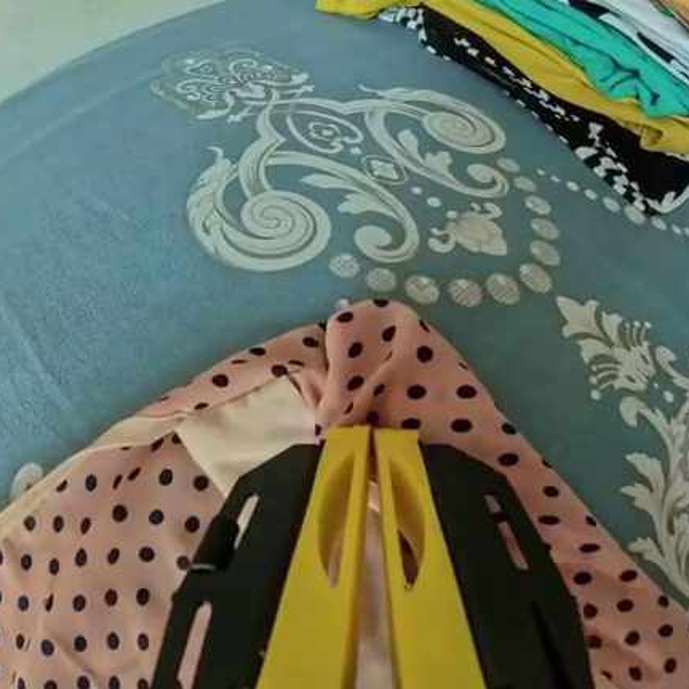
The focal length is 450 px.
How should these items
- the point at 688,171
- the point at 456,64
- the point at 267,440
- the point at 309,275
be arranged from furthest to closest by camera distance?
the point at 456,64 > the point at 688,171 > the point at 309,275 > the point at 267,440

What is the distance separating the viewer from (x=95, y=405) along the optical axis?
0.219 metres

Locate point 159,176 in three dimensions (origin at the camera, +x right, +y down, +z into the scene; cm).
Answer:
(-13.2, -12.5, 30.6)

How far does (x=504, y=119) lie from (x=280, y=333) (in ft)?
0.981

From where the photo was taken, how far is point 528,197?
32.2 centimetres

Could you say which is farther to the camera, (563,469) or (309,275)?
(309,275)

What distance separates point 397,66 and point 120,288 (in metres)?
0.337

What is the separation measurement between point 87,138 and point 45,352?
0.206m

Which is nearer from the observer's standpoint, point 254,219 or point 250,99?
point 254,219

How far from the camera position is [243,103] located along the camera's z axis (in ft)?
1.173

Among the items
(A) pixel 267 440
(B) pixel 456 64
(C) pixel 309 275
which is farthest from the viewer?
(B) pixel 456 64

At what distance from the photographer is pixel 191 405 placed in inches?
7.93

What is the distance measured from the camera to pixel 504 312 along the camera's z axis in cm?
26.4

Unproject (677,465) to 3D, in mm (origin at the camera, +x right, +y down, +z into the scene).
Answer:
(201, 63, 219)

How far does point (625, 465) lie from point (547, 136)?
0.992 feet

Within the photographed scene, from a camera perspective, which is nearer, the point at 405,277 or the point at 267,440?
the point at 267,440

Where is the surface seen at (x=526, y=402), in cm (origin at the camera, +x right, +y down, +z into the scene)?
(10.0, 2.9, 23.4)

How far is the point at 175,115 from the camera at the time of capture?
1.135 feet

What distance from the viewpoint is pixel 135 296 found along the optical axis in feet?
0.833

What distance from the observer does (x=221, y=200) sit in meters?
0.296

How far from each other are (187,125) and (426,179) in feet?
0.629

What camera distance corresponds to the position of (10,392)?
220 millimetres

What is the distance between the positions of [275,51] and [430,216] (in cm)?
26.8
